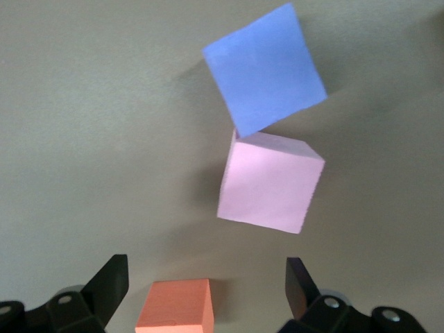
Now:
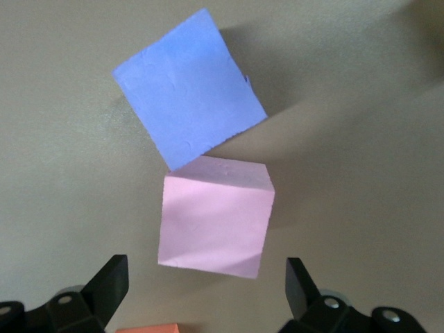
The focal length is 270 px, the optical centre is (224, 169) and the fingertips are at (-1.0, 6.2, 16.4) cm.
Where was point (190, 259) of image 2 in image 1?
[245, 214]
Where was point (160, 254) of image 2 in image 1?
[220, 209]
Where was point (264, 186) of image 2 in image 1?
[314, 156]
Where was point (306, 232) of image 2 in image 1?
[333, 203]
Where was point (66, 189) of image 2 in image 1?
[124, 152]
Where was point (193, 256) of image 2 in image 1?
[248, 212]
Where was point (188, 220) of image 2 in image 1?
[249, 181]
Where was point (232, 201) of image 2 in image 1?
[288, 167]
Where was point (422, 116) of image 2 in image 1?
[443, 110]
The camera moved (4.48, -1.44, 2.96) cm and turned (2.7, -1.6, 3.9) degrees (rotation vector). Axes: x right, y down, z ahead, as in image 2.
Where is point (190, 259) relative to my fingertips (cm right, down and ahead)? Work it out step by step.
Match in image 1: (245, 214)
Lens distortion: small
Corrected for the turn = (245, 214) rotated by (-2.7, 1.6, -3.9) degrees = (256, 226)
Parallax in x = 256 - 190 = 66 px
Pixels from centre = 256 - 224 = 32 px
Depth = (focal length * move right - pixels from centre * move ahead) / parallax = (270 * 4.48 - 32 * 2.96) / 66 = (1209.6 - 94.72) / 66 = 1114.88 / 66 = 16.9 cm
Right of the camera = (x - centre x) * depth / focal length = (190 - 224) * 16.9 / 270 = -2.1 cm
Down from the camera = (y - centre y) * depth / focal length = (259 - 169) * 16.9 / 270 = 5.6 cm
Offset = (right, down, depth) - fingertips = (-2.1, 5.6, 16.9) - (-1.0, 6.2, 16.4) = (-1.1, -0.6, 0.5) cm
Would the fingertips close on that exact spot? maybe
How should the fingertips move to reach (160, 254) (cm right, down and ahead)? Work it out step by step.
Match in image 1: (220, 209)
Lens distortion: small
Corrected for the turn = (220, 209) rotated by (-2.7, 1.6, -3.9) degrees = (231, 222)
Parallax in x = 231 - 160 = 71 px
Pixels from centre = 231 - 224 = 7 px
Depth = (focal length * move right - pixels from centre * move ahead) / parallax = (270 * 4.48 - 7 * 2.96) / 71 = (1209.6 - 20.72) / 71 = 1188.88 / 71 = 16.7 cm
Right of the camera = (x - centre x) * depth / focal length = (160 - 224) * 16.7 / 270 = -4.0 cm
Down from the camera = (y - centre y) * depth / focal length = (254 - 169) * 16.7 / 270 = 5.3 cm
Offset = (right, down, depth) - fingertips = (-4.0, 5.3, 16.7) - (-1.0, 6.2, 16.4) = (-3.0, -0.9, 0.3) cm
Would the fingertips close on that exact spot? maybe
